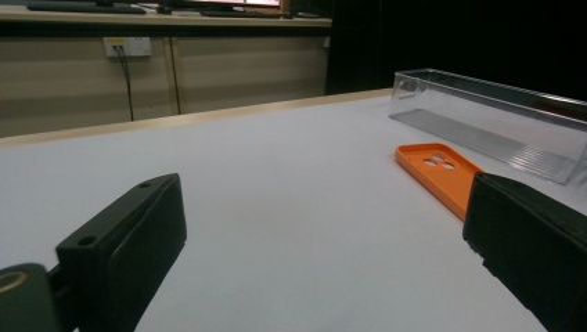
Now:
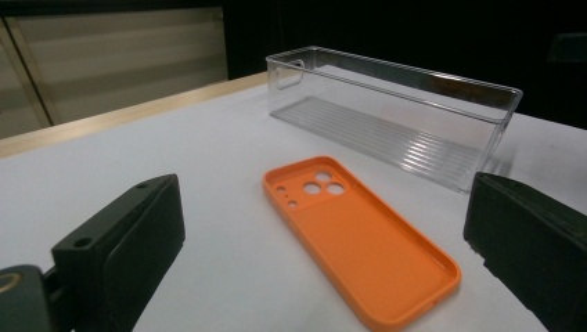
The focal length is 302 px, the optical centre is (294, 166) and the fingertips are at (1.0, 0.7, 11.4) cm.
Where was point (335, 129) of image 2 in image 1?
[446, 130]
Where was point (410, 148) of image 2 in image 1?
[509, 150]
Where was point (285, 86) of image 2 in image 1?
[404, 97]
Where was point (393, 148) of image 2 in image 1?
[495, 149]
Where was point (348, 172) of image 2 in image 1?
[459, 155]
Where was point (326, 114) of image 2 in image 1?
[436, 122]
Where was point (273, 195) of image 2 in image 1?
[406, 159]
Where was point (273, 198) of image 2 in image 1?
[406, 161]
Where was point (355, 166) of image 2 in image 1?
[465, 153]
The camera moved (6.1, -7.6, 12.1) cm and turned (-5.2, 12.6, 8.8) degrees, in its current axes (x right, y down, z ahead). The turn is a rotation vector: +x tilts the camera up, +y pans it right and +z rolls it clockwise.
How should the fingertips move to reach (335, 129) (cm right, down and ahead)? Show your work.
In image 1: (446, 130)
Lens distortion: small
Without the rotation = (446, 130) rotated by (5.2, -12.6, -8.8) degrees = (363, 89)
Shift in y = 89 − 129 = -40 px
Pixels from centre = 89 − 166 = -77 px
Depth = (focal length × move down − pixels from centre × move ahead) ÷ shift = (302 × (-7.6) − (-77) × 12.1) ÷ (-40) = (-2295.2 − (-931.7)) ÷ (-40) = -1363.5 ÷ (-40) = 34.1 cm
Right of the camera = (x − centre x) × depth ÷ focal length = (335 − 294) × 34.1 ÷ 302 = 4.6 cm
Down from the camera = (y − centre y) × depth ÷ focal length = (129 − 166) × 34.1 ÷ 302 = -4.2 cm
Offset = (right, down, depth) − fingertips = (4.6, -4.2, 34.1) − (1.0, 0.7, 11.4) = (3.6, -4.9, 22.7) cm
Would the fingertips close on that exact spot? no
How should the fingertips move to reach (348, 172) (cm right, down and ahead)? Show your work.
In image 1: (459, 155)
Lens distortion: small
Without the rotation = (459, 155) rotated by (5.2, -12.6, -8.8) degrees = (377, 111)
Shift in y = 111 − 172 = -61 px
Pixels from centre = 111 − 166 = -55 px
Depth = (focal length × move down − pixels from centre × move ahead) ÷ shift = (302 × (-7.6) − (-55) × 12.1) ÷ (-61) = (-2295.2 − (-665.5)) ÷ (-61) = -1629.7 ÷ (-61) = 26.7 cm
Right of the camera = (x − centre x) × depth ÷ focal length = (348 − 294) × 26.7 ÷ 302 = 4.8 cm
Down from the camera = (y − centre y) × depth ÷ focal length = (172 − 166) × 26.7 ÷ 302 = 0.5 cm
Offset = (right, down, depth) − fingertips = (4.8, 0.5, 26.7) − (1.0, 0.7, 11.4) = (3.8, -0.2, 15.3) cm
Would the fingertips close on that exact spot? no
